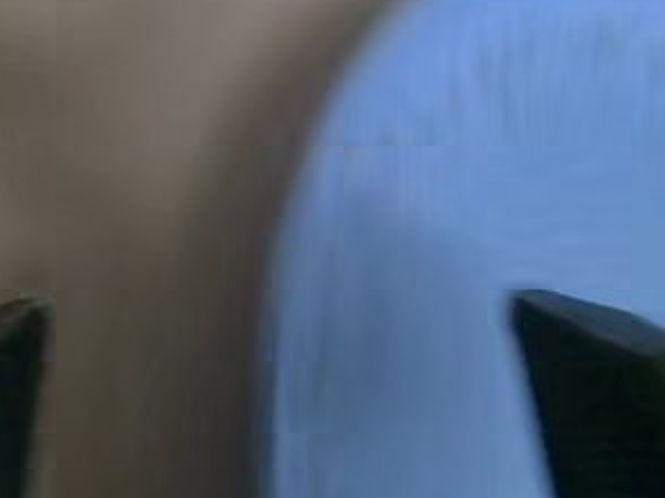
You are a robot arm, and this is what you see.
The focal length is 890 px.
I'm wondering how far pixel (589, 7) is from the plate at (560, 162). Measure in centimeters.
3.3

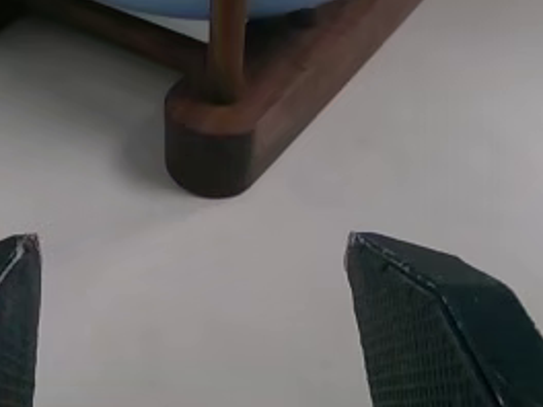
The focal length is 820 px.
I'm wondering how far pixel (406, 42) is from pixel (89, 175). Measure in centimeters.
10.5

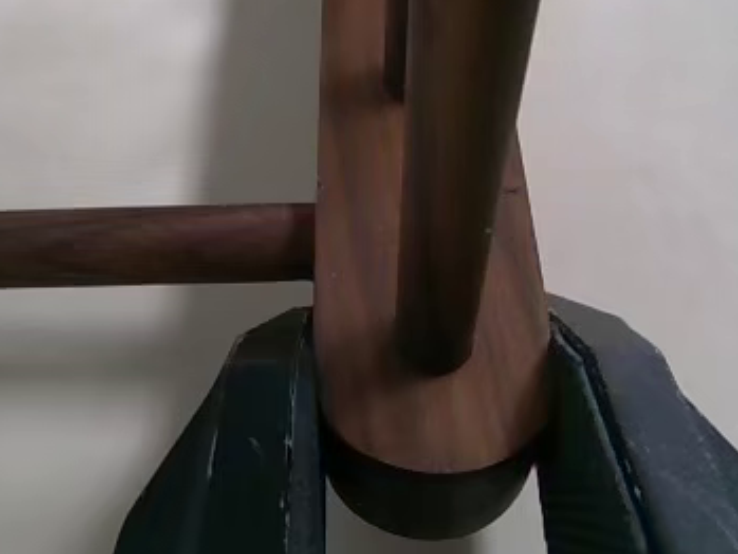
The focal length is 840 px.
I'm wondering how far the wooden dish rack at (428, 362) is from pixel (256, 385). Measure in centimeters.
1.6

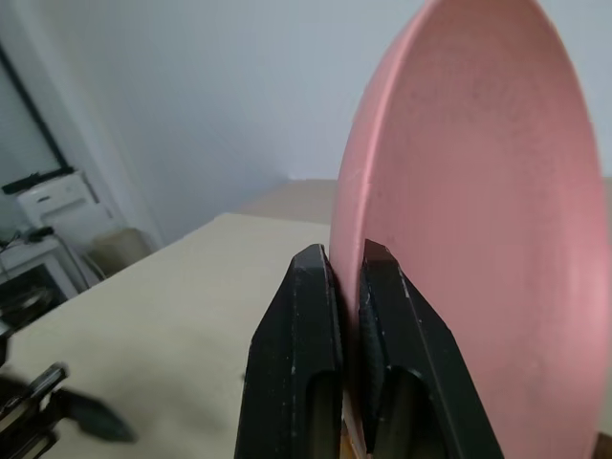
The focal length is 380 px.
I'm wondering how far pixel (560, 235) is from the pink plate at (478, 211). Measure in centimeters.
6.3

